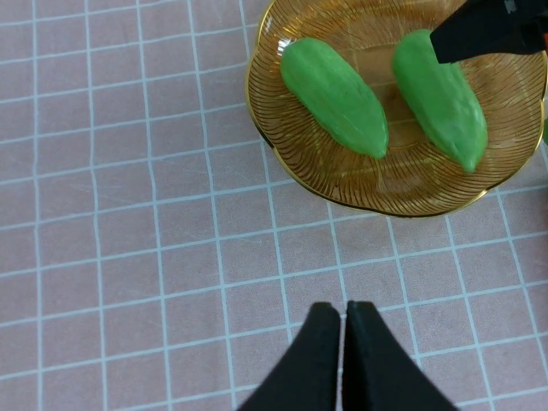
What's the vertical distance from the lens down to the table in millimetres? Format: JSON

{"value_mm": 410}

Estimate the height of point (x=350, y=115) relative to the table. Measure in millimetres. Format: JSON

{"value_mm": 48}

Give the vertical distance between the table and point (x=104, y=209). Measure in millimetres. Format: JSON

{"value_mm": 0}

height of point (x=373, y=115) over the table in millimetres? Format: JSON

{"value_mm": 48}

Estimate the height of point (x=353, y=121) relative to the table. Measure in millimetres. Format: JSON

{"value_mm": 46}

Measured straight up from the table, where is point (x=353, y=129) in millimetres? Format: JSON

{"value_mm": 43}

